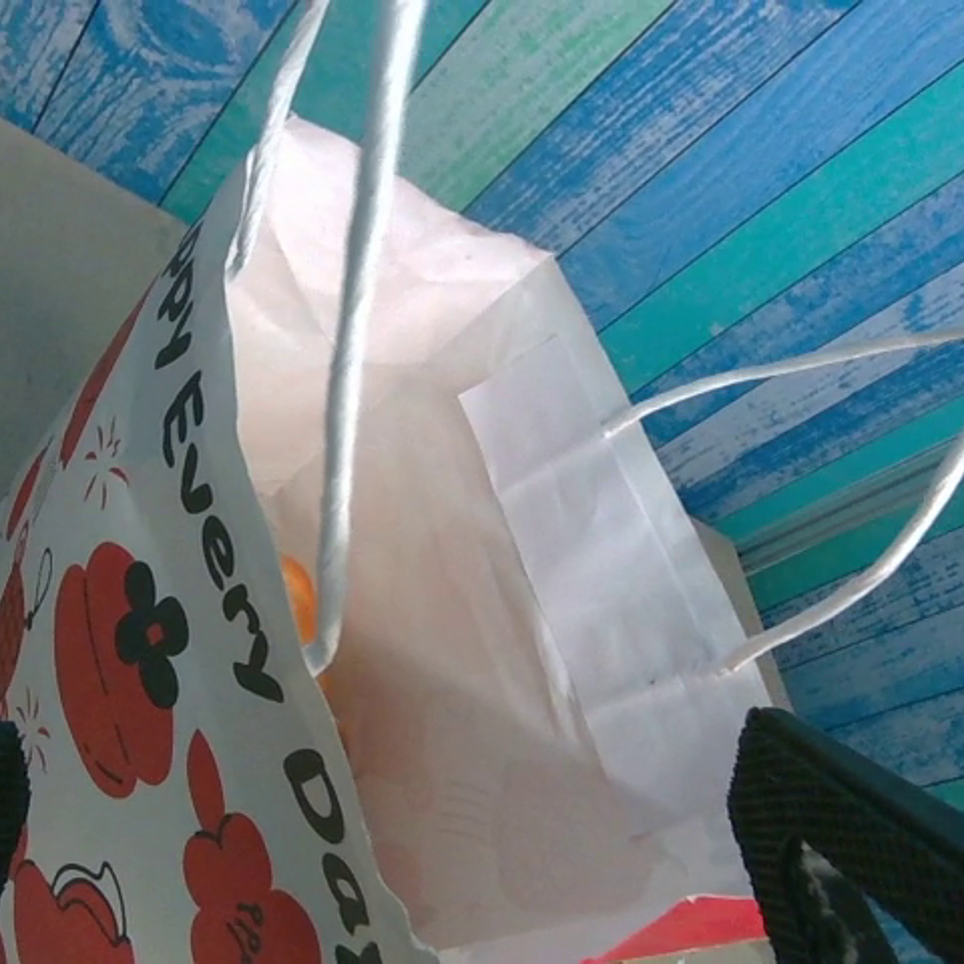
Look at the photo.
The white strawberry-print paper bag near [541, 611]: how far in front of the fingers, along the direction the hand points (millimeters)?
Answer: about 136 millimeters
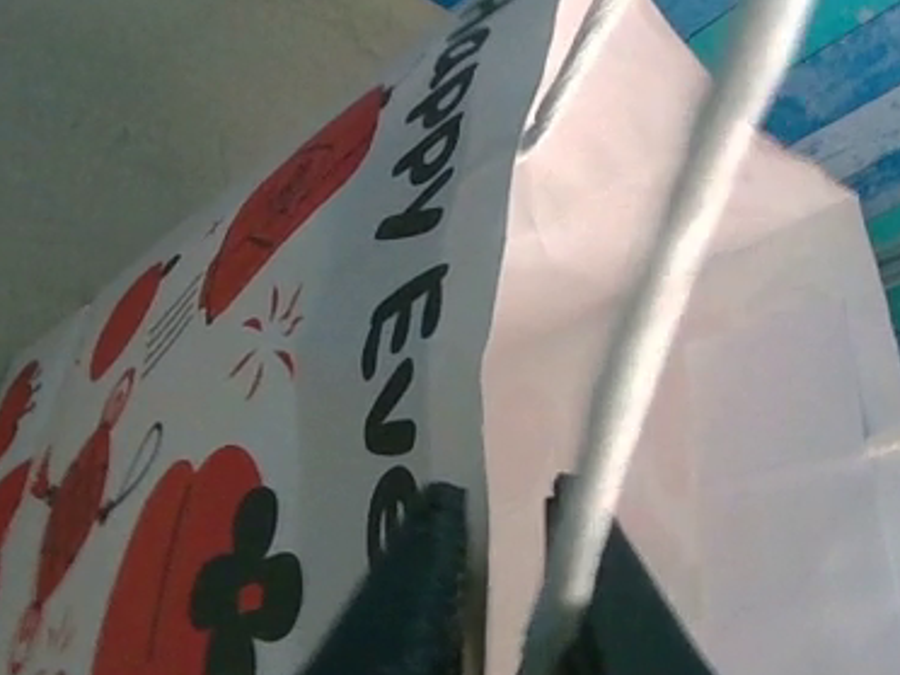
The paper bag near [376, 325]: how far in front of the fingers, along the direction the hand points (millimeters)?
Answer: about 40 millimeters
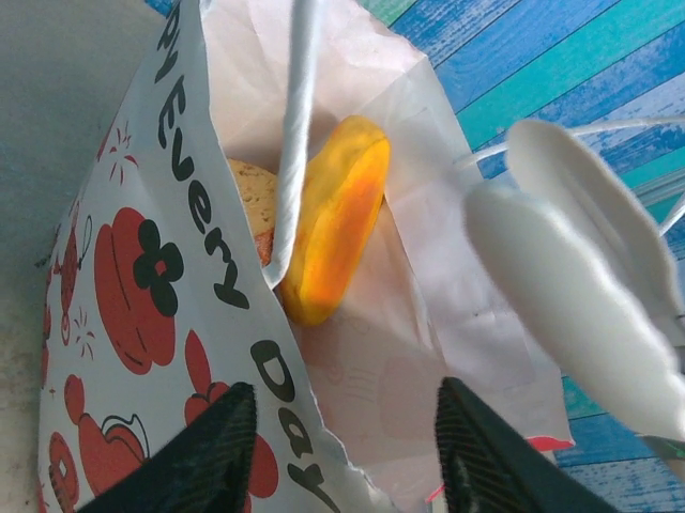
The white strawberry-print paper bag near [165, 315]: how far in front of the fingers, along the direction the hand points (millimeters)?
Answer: about 37 millimeters
